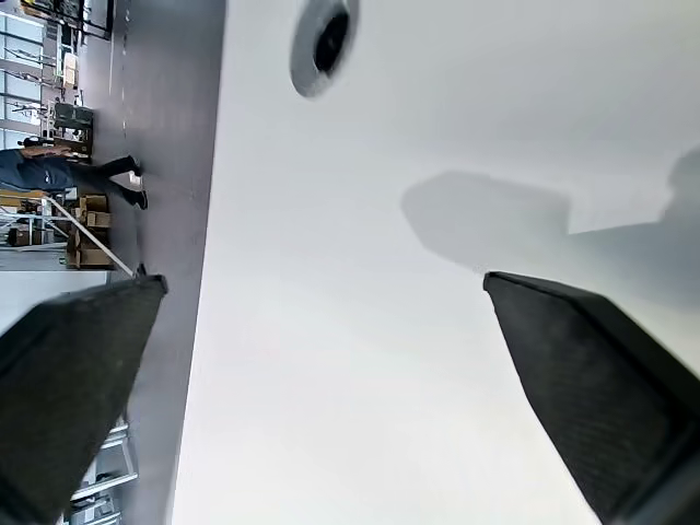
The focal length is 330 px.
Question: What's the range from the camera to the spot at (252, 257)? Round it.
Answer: 11 in

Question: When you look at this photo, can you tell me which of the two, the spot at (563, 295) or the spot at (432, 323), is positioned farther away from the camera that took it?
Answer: the spot at (432, 323)

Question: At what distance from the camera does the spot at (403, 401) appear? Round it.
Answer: 6 in

